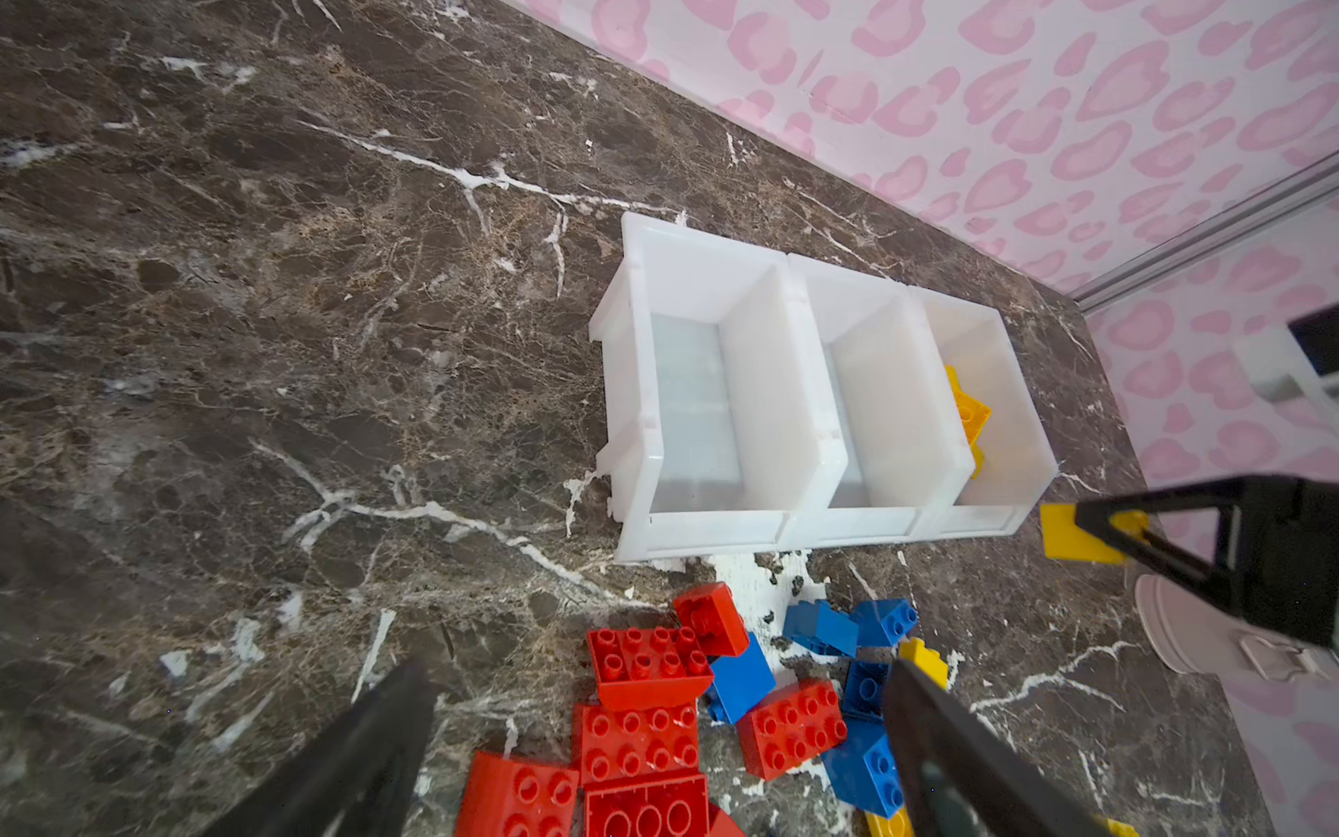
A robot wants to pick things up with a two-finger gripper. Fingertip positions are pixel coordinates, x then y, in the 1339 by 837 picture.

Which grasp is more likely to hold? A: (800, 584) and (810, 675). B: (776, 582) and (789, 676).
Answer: A

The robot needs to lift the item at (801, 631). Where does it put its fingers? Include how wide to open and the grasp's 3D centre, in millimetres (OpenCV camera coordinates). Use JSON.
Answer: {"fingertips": [[804, 665], [815, 593]], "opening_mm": 45, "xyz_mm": [104, 132, 312]}

